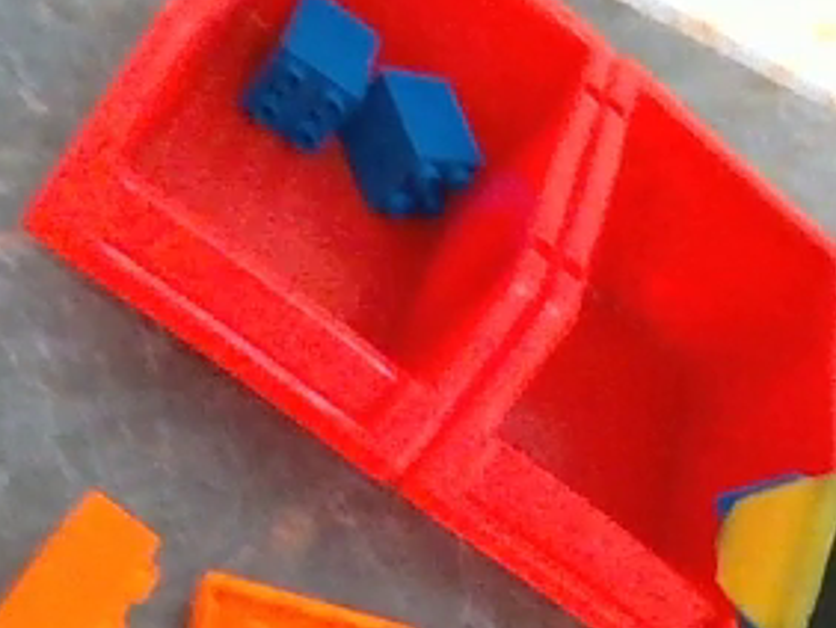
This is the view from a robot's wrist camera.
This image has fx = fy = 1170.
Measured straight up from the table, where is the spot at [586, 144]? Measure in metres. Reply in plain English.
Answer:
Measured up from the table, the spot at [586, 144] is at 0.078 m.
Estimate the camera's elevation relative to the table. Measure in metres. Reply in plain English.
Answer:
The camera is 0.255 m above the table.
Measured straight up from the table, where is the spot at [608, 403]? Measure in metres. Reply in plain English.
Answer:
Measured up from the table, the spot at [608, 403] is at 0.000 m.
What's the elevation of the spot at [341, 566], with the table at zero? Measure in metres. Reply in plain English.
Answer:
The spot at [341, 566] is 0.000 m above the table.
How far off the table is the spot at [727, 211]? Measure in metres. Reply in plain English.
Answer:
The spot at [727, 211] is 0.066 m above the table.
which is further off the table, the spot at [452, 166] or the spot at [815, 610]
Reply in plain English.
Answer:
The one that's higher is the spot at [815, 610].
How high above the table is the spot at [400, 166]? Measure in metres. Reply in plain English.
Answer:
The spot at [400, 166] is 0.026 m above the table.
